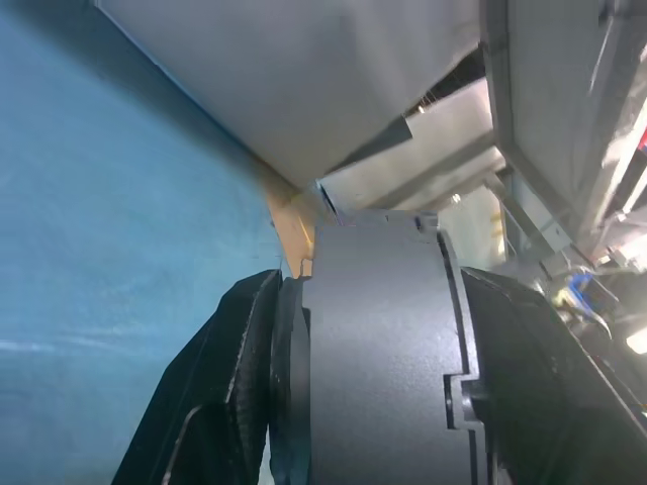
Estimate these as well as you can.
Prompt: Find the depth of the spot at <587, 170>. Roughly is fine. Answer in a sentence.
Response: Along the camera's viewing axis, the spot at <587, 170> is 589 mm out.

Prompt: Give an estimate of the distance between the spot at <72, 68> and the spot at <440, 276>. Roughly is fine. Answer in a sentence.
Response: The direct distance between the spot at <72, 68> and the spot at <440, 276> works out to 402 mm.

Prompt: How far away from the viewer does the spot at <472, 172> sit? Roughly is fine. Tell me briefly.
Response: The depth of the spot at <472, 172> is 1086 mm.

Prompt: What's the depth of the spot at <72, 68> in this frame? Roughly is fine. Answer in a sentence.
Response: The spot at <72, 68> lies at roughly 349 mm from the camera.

Prompt: Compared to the spot at <440, 276>, how much farther from the lens is the spot at <81, 53>? Roughly is fine. Answer in a sentence.
Response: The depth gap between the spot at <440, 276> and the farther spot at <81, 53> is 301 mm.

Prompt: Can you estimate how far the spot at <517, 80> is from the spot at <472, 172>? Roughly is fine. Answer in a sentence.
Response: The spot at <517, 80> lies at a distance from the spot at <472, 172> of about 397 mm.

Prompt: I'd like to know how much farther the spot at <517, 80> is than the spot at <284, 348> from where the camera is. Roughly is fine. Answer in a sentence.
Response: With the spot at <284, 348> set to zero depth, the spot at <517, 80> sits at 631 mm.

